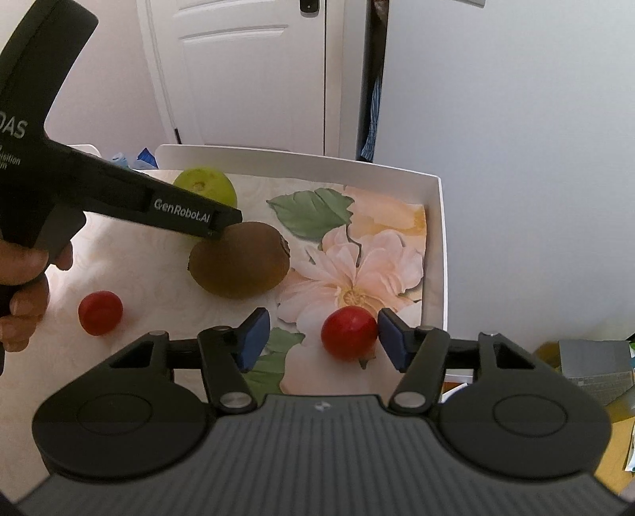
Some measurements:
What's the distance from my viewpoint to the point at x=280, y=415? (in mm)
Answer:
52 millimeters
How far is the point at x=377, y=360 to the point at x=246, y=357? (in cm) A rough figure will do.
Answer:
9 centimeters
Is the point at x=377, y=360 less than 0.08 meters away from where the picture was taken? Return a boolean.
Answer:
false
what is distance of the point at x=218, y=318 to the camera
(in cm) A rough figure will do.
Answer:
18 centimeters
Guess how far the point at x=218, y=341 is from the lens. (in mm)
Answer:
88 millimeters
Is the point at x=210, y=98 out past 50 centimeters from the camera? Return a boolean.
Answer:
true
